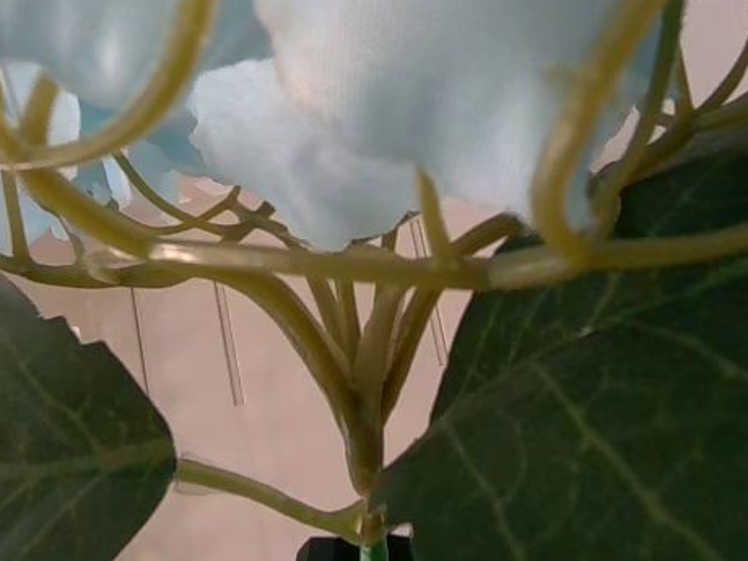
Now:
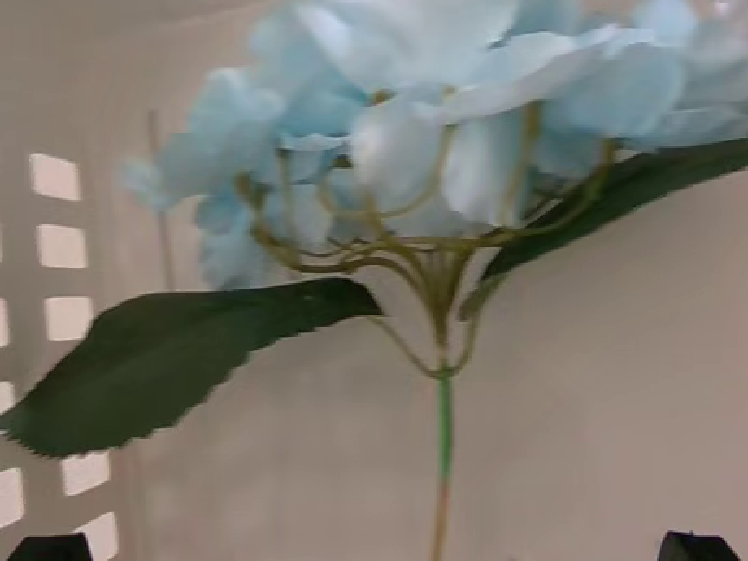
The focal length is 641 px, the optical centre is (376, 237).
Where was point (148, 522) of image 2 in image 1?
out of view
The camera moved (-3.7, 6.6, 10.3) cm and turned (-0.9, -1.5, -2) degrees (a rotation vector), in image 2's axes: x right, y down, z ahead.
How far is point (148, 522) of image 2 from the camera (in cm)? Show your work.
Same point in image 1: out of view, so can't triangulate
Depth by eye ≈ 23.5 cm
